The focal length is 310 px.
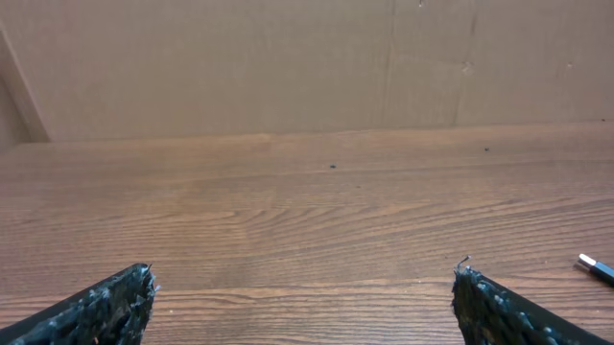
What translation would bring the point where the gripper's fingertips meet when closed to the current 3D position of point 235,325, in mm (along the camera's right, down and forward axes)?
(-61, 97, 171)

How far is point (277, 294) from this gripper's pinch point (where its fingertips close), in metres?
0.21

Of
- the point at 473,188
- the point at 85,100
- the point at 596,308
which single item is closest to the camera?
the point at 596,308

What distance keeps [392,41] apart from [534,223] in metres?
0.36

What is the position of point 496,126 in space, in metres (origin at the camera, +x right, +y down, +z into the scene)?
(0.371, -0.091, 0.609)

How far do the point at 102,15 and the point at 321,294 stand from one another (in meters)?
0.57

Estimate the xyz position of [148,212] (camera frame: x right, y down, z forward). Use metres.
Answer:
(-0.211, 0.052, 0.410)

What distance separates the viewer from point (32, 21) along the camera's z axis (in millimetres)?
524

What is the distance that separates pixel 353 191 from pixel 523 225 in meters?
0.21

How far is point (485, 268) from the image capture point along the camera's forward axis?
309mm

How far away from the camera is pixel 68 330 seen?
6.3 cm

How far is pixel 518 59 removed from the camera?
56.6 cm

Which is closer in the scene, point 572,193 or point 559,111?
point 572,193

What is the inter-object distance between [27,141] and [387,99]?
0.72 meters

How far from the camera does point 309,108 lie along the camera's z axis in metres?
0.60

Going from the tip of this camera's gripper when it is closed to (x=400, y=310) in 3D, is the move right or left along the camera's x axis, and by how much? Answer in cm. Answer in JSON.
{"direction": "right", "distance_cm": 8.2}

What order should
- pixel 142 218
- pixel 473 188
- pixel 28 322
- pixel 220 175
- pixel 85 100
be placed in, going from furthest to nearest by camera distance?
pixel 85 100
pixel 220 175
pixel 473 188
pixel 142 218
pixel 28 322

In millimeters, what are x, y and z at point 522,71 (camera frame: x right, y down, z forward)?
(401, -191, 577)

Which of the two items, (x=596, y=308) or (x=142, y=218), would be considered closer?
(x=596, y=308)

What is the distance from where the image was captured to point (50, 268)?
329 mm

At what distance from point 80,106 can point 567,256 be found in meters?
0.79

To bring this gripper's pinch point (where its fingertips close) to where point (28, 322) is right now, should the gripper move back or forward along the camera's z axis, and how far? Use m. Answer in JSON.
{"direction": "back", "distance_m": 0.034}

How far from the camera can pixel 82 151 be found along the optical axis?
58.2 centimetres

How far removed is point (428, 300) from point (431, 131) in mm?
398

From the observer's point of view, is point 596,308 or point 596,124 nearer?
point 596,308

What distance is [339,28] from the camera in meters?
0.54

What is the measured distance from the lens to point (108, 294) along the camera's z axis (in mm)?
75
